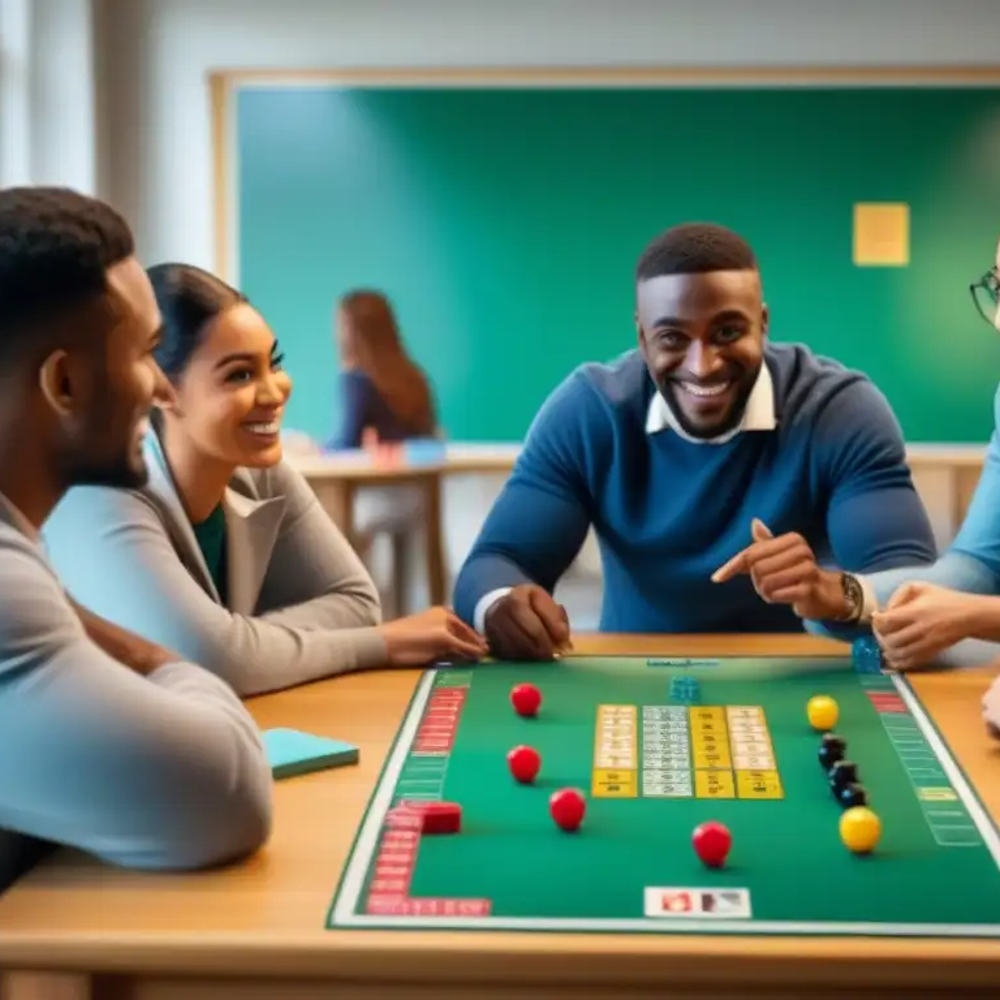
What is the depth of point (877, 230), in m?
5.082
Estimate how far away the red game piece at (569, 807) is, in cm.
135.3
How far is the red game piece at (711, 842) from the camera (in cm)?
126.0
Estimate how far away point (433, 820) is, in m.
1.352
